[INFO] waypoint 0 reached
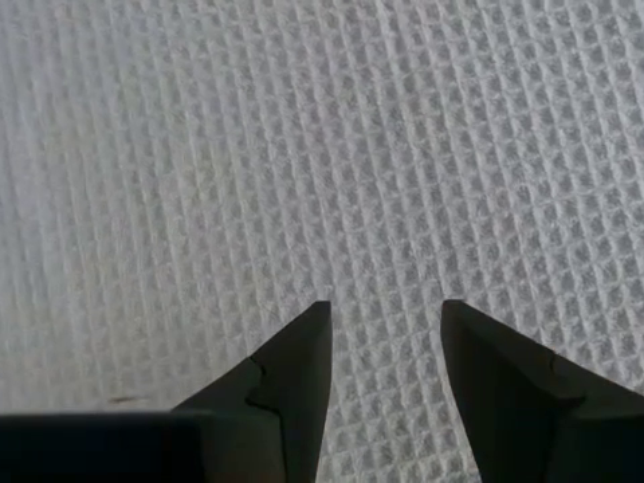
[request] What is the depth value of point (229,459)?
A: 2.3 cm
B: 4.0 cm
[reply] B: 4.0 cm
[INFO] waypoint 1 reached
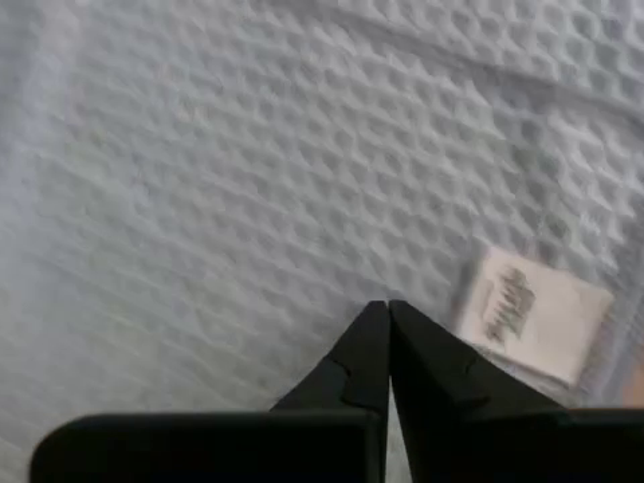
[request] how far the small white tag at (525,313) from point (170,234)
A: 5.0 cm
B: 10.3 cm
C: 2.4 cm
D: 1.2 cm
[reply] B: 10.3 cm
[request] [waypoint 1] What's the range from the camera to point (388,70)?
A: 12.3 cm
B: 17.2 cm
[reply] A: 12.3 cm
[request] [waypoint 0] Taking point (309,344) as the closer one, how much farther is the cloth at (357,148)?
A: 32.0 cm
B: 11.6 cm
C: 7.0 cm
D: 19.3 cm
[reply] C: 7.0 cm
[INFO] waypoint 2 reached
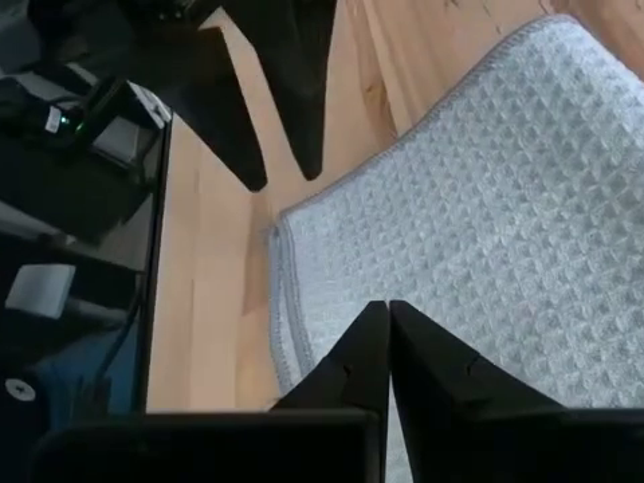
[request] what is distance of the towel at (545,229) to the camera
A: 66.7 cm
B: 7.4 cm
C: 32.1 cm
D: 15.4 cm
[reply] D: 15.4 cm
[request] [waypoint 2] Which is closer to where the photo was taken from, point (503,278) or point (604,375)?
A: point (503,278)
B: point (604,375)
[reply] B: point (604,375)
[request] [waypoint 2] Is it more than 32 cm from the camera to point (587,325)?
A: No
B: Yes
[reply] A: No
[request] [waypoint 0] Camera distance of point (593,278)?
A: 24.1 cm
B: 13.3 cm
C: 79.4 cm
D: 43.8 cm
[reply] B: 13.3 cm
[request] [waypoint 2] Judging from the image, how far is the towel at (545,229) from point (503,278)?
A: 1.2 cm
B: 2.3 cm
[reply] B: 2.3 cm
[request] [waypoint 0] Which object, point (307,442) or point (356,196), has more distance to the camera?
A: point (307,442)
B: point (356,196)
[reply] B: point (356,196)
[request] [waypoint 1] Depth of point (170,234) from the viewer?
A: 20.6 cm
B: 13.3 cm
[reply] B: 13.3 cm
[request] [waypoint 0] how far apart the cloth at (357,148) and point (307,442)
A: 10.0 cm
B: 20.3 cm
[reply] A: 10.0 cm
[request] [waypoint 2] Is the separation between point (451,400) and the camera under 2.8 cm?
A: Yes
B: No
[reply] B: No
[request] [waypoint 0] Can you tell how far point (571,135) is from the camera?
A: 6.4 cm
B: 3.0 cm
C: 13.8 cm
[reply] C: 13.8 cm
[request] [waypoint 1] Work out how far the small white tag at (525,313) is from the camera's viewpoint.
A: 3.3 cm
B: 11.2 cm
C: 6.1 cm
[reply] B: 11.2 cm
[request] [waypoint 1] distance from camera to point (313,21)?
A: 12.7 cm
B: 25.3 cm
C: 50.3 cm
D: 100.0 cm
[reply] A: 12.7 cm
